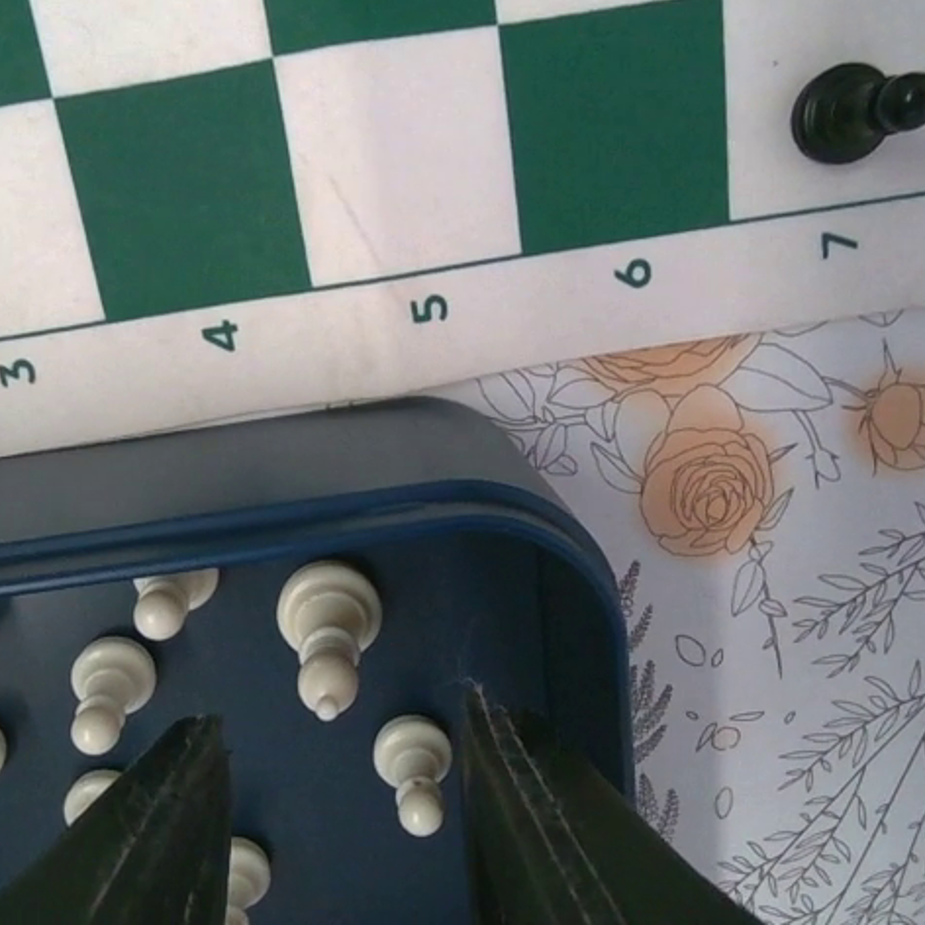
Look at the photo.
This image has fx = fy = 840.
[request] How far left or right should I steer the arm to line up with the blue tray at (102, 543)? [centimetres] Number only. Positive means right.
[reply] -3.3
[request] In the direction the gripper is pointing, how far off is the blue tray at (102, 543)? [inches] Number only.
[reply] 0.7
